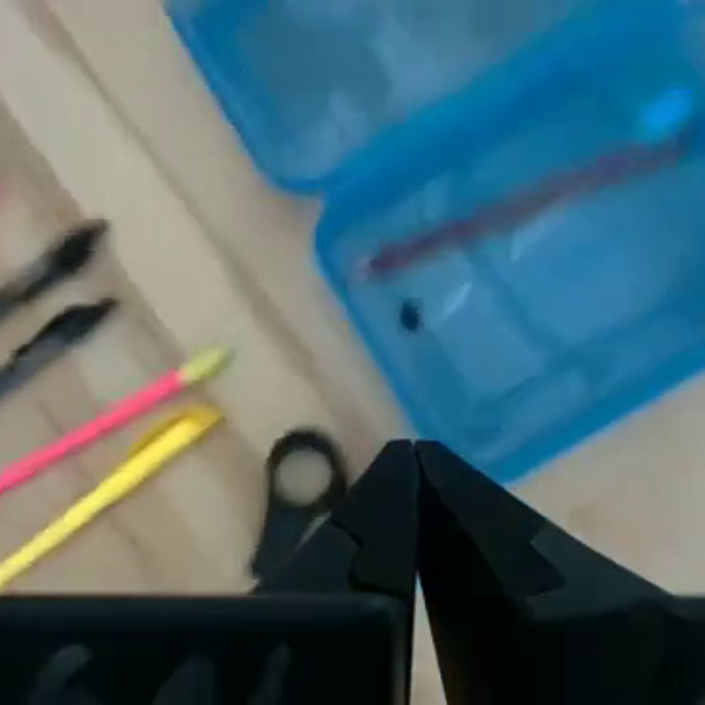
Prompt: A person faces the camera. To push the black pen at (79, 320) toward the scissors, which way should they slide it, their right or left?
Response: left

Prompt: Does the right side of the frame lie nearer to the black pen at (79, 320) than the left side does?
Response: no

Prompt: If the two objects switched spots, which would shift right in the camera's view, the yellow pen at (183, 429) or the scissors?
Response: the yellow pen

